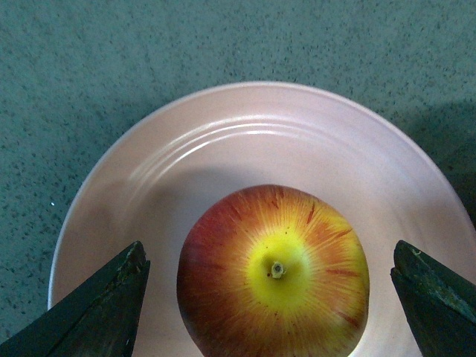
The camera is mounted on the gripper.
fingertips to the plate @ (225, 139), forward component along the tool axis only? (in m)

About 0.092 m

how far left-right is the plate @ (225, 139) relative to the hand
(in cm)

Left 1.6 cm

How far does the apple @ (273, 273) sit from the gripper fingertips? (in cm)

About 1.1 cm

